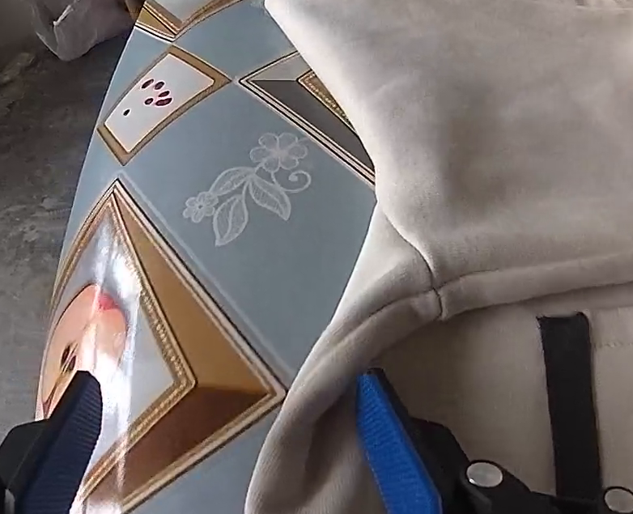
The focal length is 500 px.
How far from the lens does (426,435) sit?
91mm

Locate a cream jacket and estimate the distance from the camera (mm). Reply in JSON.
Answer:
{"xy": [590, 163], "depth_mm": 179}

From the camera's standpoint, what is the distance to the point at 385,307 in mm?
140

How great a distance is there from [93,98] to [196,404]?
110.6 cm

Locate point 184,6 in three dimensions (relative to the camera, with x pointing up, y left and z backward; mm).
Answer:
(171, 84, -299)

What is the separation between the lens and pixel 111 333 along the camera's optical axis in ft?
0.550

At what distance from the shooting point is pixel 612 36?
223 mm

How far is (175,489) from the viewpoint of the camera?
0.132 m

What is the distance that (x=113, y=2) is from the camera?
1.136 m

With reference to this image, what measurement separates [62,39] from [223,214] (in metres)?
1.251

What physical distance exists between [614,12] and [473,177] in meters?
0.197

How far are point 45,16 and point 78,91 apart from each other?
30.9cm

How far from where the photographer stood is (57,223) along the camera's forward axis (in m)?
0.838

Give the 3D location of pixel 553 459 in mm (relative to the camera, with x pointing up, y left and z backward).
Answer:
(-59, -73, -127)

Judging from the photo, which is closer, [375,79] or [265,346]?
[265,346]

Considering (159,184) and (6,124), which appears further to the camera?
(6,124)

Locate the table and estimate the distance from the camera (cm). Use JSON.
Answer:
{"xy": [227, 193], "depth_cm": 19.2}

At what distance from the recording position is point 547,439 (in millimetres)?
131

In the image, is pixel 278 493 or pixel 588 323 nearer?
pixel 278 493
